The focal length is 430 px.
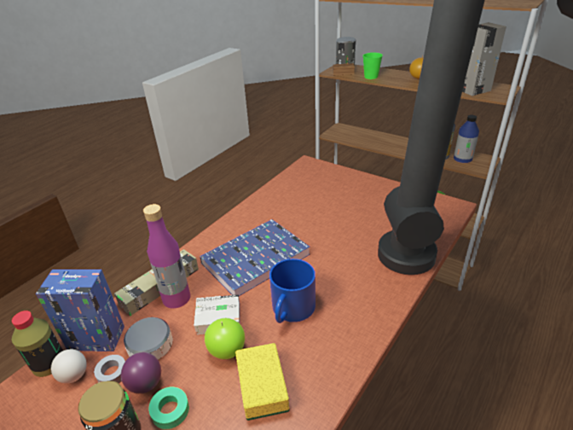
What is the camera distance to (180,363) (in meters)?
0.77

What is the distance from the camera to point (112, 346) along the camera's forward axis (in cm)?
78.8

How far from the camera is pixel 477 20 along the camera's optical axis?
0.67 m

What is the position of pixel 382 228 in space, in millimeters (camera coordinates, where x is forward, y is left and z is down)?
(1062, -233, 32)

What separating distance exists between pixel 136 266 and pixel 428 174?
1.57m

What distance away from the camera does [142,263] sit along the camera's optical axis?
2019mm

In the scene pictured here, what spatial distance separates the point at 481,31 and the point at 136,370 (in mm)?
1300

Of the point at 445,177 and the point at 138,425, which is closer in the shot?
the point at 138,425

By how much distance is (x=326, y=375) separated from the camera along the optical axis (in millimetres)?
740

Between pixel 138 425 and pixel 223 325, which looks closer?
pixel 138 425

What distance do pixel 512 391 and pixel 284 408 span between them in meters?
1.09

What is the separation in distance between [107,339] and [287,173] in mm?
715

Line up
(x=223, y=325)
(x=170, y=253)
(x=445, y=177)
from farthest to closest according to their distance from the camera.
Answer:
(x=445, y=177)
(x=170, y=253)
(x=223, y=325)

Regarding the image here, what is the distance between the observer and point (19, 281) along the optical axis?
75.11 inches

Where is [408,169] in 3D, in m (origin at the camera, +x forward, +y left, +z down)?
(0.823, -0.230, -0.086)

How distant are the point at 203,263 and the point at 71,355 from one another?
33.7cm

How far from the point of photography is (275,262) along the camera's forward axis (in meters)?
0.94

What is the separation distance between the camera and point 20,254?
6.155ft

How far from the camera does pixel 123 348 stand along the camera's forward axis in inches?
31.44

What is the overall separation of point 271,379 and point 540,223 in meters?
1.92

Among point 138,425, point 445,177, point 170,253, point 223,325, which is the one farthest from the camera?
point 445,177

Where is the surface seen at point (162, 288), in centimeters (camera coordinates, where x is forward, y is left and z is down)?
(84.5, 24.9, 14.8)
